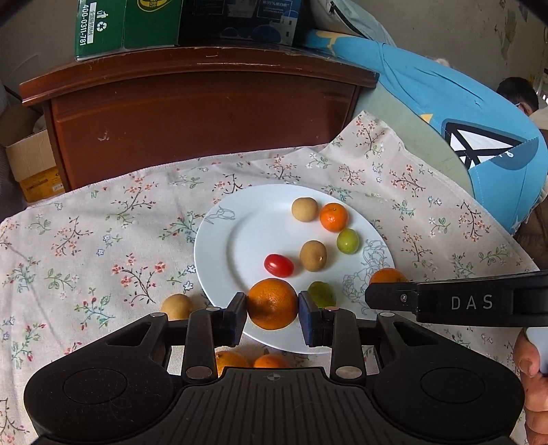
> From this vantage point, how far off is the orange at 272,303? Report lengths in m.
The camera is 0.139 metres from the orange at 272,303.
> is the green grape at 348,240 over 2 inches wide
no
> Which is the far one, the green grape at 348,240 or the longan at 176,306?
The green grape is further.
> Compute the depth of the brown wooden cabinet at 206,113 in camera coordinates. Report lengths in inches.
11.2 inches from the camera.
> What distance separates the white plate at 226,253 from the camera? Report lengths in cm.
About 23.5 centimetres.
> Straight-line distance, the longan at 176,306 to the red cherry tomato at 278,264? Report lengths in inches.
approx 3.7 inches
